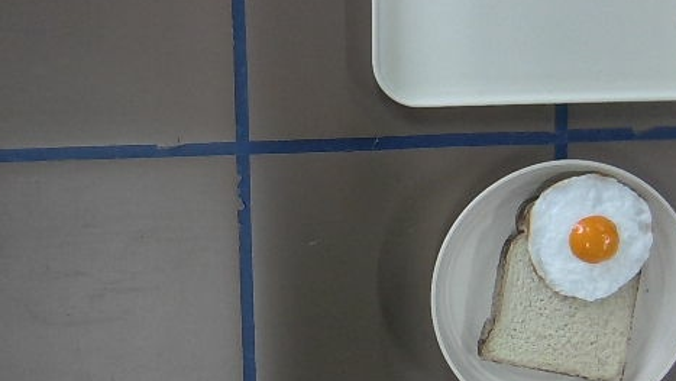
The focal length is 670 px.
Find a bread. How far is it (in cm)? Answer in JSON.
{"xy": [539, 328], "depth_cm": 50.7}
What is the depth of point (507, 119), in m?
0.508
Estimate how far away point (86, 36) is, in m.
0.499
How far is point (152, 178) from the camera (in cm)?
51.1
